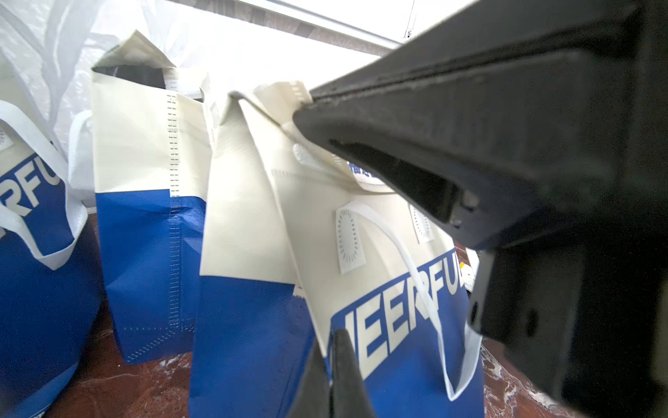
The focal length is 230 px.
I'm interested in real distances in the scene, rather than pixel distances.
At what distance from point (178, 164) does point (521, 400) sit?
18.71 inches

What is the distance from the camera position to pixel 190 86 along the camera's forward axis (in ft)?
0.935

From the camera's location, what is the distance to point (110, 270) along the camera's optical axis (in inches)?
7.83

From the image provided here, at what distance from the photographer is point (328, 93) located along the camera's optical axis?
7.5 centimetres

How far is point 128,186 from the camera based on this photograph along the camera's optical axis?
183 mm

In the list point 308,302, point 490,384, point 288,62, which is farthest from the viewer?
point 288,62

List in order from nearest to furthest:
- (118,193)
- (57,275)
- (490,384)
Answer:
1. (118,193)
2. (57,275)
3. (490,384)

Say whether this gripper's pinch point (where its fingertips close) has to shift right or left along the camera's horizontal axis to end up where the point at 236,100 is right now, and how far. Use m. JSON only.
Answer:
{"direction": "left", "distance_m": 0.037}

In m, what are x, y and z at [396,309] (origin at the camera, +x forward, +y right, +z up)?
(0.120, 0.033, -0.049)

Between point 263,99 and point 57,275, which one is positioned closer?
point 263,99

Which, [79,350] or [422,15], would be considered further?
[422,15]

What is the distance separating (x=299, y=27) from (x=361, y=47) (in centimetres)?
19.8

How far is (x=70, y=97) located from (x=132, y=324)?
0.404m

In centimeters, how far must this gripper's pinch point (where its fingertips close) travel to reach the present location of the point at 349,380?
2.9

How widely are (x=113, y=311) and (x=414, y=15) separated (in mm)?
893

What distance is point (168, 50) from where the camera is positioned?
43.2 centimetres

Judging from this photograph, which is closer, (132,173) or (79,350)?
(132,173)

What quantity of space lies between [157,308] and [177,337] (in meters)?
0.046

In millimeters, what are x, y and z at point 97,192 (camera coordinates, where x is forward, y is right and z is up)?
(169, -170, 11)

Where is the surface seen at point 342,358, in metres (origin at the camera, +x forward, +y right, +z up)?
(0.076, 0.003, -0.046)

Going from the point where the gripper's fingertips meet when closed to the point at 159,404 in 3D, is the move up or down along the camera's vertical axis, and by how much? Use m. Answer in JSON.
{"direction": "down", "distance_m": 0.134}

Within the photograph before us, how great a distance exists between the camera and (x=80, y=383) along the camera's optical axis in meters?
0.236

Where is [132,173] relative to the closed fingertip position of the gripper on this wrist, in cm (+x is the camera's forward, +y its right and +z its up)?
(8.7, -15.6, 7.5)

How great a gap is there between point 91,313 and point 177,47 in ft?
1.428

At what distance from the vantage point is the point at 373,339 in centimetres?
10.6

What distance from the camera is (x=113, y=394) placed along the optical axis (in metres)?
0.234

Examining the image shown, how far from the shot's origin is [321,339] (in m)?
0.083
